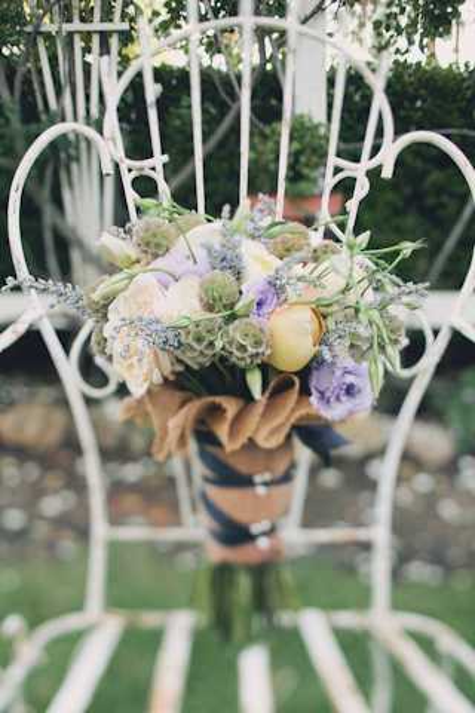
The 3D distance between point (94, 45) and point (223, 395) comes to 1.4 feet.
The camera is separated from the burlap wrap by 4.3 feet.
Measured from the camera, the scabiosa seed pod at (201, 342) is 3.9 feet away.
